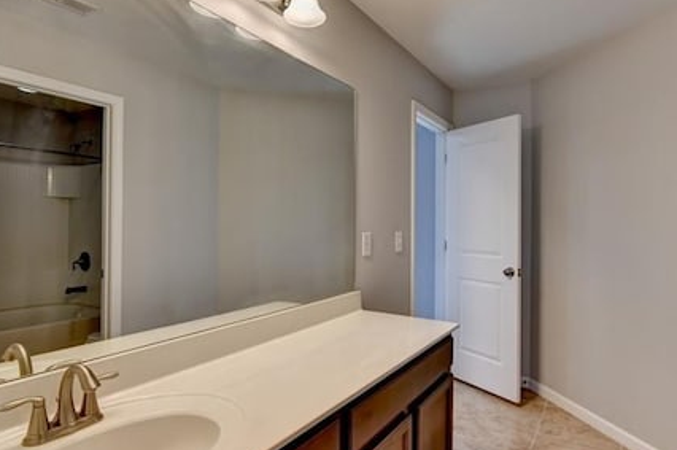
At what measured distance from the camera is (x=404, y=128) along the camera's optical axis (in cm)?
251

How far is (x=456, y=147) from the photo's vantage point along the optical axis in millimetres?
3182

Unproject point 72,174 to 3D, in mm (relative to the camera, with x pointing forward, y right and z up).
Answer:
(1144, -651, 128)

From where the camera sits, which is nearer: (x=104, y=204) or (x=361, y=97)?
(x=104, y=204)

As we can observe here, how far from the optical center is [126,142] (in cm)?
125

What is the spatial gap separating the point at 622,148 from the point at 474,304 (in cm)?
148

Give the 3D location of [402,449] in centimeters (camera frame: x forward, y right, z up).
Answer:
(135, 22, -75)

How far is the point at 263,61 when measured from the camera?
64.6 inches

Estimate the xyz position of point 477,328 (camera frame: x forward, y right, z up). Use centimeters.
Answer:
(298, 107, -78)

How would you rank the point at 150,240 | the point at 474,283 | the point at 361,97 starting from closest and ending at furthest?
the point at 150,240 → the point at 361,97 → the point at 474,283

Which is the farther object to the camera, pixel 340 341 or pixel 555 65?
pixel 555 65

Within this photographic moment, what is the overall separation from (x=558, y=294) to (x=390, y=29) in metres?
2.04

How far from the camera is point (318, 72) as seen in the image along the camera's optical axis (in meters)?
1.87

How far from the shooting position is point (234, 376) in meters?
1.24

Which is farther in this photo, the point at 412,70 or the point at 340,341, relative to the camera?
the point at 412,70

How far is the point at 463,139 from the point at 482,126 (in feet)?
0.68

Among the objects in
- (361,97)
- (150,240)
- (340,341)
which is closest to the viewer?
(150,240)

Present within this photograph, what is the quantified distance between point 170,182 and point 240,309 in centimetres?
50

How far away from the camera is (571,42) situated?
2.29 m

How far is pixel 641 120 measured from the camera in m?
2.02

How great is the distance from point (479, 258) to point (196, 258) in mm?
2175

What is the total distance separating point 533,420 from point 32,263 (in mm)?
2642

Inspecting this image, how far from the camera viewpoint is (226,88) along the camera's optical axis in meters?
1.54
